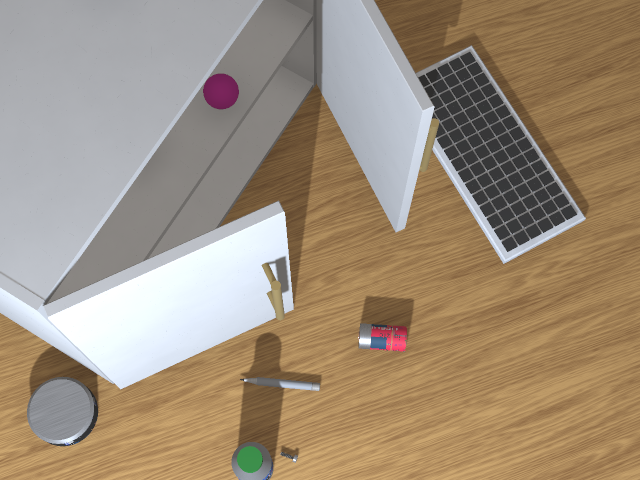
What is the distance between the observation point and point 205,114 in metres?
1.271

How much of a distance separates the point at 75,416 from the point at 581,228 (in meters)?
0.718

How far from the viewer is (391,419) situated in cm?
135.8

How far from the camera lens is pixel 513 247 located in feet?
4.634

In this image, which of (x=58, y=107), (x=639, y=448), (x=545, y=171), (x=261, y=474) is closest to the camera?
(x=58, y=107)

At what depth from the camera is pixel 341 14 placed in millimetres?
1202

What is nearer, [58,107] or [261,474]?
[58,107]

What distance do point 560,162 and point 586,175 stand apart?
4.0 cm

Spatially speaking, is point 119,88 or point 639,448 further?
point 639,448

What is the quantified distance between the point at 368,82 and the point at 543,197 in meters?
0.352

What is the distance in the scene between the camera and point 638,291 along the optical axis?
141.1 centimetres

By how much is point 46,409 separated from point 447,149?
0.637 m

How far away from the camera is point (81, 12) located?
1.100m

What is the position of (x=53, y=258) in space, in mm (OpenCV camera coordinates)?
(-258, 18, 1016)

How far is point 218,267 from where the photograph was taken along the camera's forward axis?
1.094 m

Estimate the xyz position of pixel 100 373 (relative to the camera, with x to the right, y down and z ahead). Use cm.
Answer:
(-27.7, 16.9, 132.4)

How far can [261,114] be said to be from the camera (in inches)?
58.20
